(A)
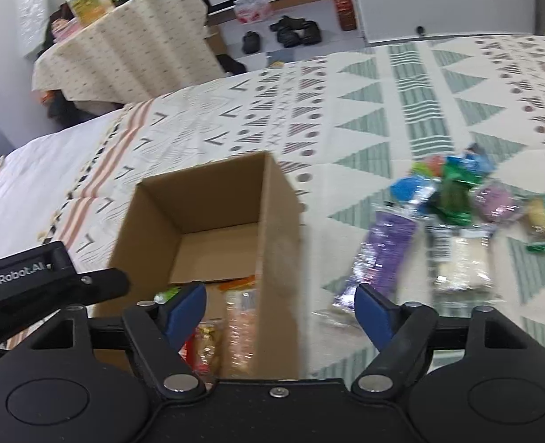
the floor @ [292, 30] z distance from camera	172.5 centimeters
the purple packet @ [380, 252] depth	26.8 centimeters
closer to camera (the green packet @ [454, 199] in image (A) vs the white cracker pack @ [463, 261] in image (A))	the white cracker pack
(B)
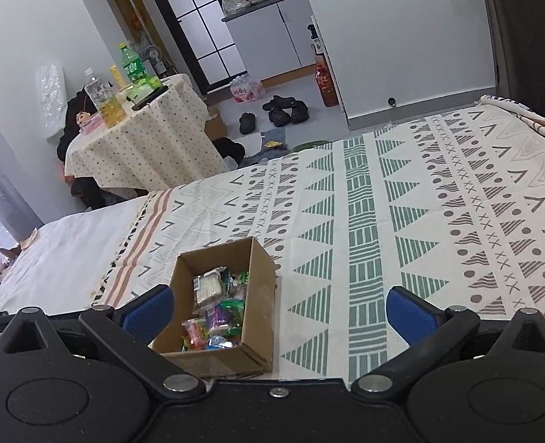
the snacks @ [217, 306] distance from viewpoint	50.9 centimeters
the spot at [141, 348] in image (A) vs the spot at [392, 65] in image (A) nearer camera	the spot at [141, 348] in image (A)
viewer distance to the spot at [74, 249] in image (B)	98.3 centimeters
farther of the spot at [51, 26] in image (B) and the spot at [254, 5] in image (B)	the spot at [254, 5] in image (B)
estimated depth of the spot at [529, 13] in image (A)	98.1 centimeters
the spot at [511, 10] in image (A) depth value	101.2 centimeters
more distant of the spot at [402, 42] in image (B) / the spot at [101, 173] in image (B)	the spot at [402, 42] in image (B)
